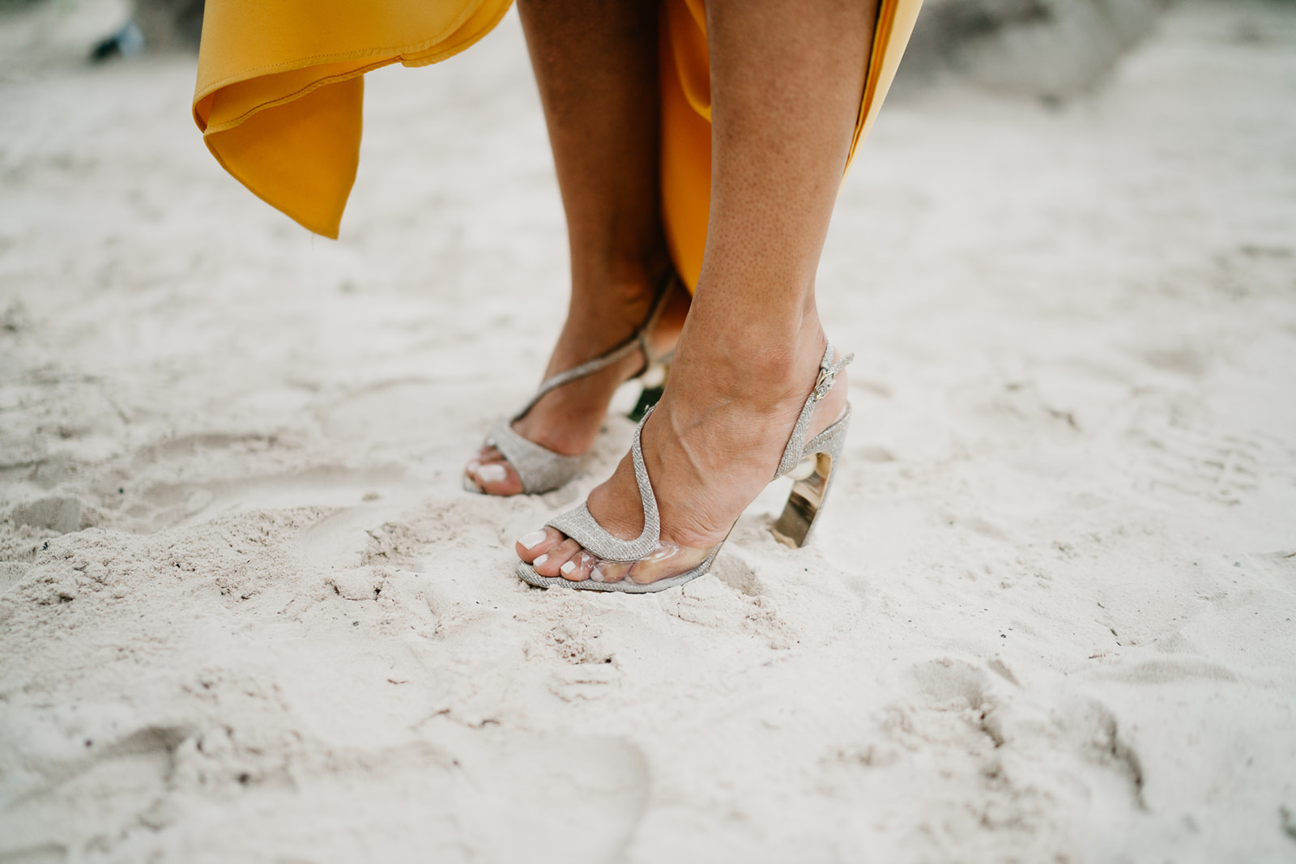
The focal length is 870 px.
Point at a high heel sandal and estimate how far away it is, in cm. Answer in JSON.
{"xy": [684, 559], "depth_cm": 47.0}
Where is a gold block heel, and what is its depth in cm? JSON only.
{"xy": [812, 488], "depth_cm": 50.9}
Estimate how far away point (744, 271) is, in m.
0.43
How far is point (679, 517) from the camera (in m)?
0.47
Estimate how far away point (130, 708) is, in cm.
37.6
